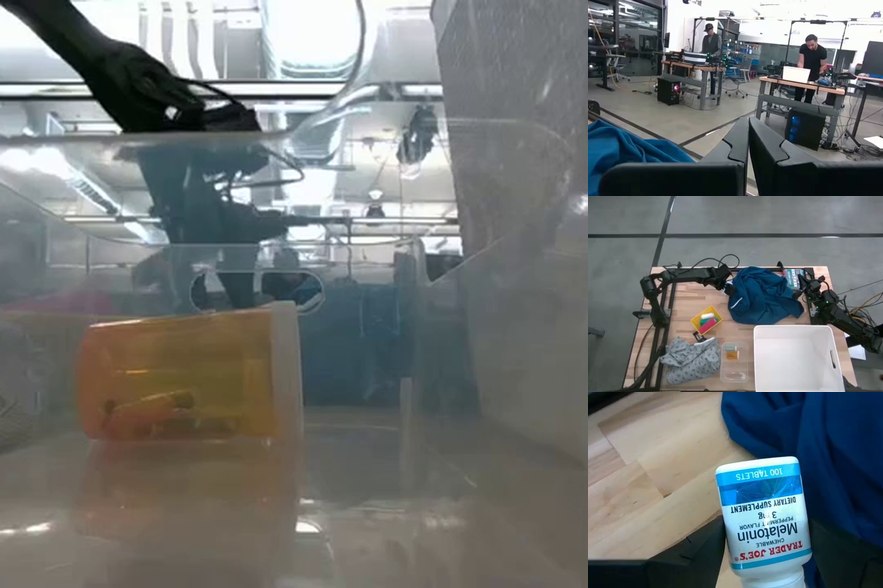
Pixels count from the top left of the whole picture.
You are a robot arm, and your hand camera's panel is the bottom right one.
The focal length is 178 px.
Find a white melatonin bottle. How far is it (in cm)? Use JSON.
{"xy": [763, 514], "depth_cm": 9.3}
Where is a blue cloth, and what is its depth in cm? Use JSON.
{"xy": [849, 456], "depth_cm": 10.2}
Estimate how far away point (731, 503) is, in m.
0.093
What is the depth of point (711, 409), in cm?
17.2
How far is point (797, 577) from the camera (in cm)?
9.6
